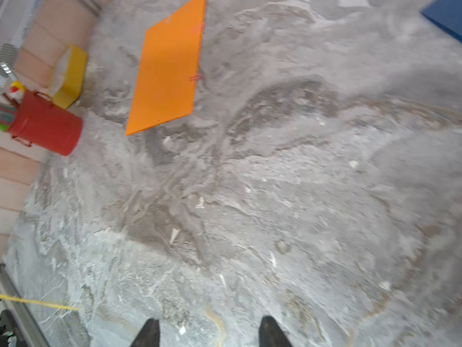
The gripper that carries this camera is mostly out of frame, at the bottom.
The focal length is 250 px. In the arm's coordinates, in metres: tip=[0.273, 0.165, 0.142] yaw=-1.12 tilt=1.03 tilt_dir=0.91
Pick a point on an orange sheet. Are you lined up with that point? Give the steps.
Orange sheet: at (165, 64)
Spot straight below the gripper: (313, 320)
Gap right in the picture ≈ -0.183 m
Gap up in the picture ≈ 0.355 m
Picture right, in the arm's axes = (cos(yaw), sin(yaw)) = (cos(-1.12), sin(-1.12)) = (0.436, -0.900)
Picture up, in the arm's axes = (-sin(yaw), cos(yaw)) = (0.900, 0.436)
Move = gap right × picture right + gap up × picture up = -0.183 × (0.436, -0.900) + 0.355 × (0.900, 0.436) = (0.240, 0.319) m
Target = tip + move = (0.273, 0.165) + (0.240, 0.319) = (0.513, 0.484) m
Distance to move = √(0.240² + 0.319²) = 0.399 m
Lined up (within 0.02 m)? 0.399 ≥ 0.02, so no
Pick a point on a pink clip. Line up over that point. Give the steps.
Pink clip: at (196, 77)
Spot straight below the gripper: (313, 320)
Gap right in the picture ≈ -0.116 m
Gap up in the picture ≈ 0.288 m
Picture right, in the arm's axes = (cos(yaw), sin(yaw)) = (cos(-1.12), sin(-1.12)) = (0.436, -0.900)
Picture up, in the arm's axes = (-sin(yaw), cos(yaw)) = (0.900, 0.436)
Move = gap right × picture right + gap up × picture up = -0.116 × (0.436, -0.900) + 0.288 × (0.900, 0.436) = (0.209, 0.230) m
Target = tip + move = (0.273, 0.165) + (0.209, 0.230) = (0.482, 0.395) m
Distance to move = √(0.209² + 0.230²) = 0.311 m
Lined up before moving (within 0.02 m)? 0.311 ≥ 0.02, so no
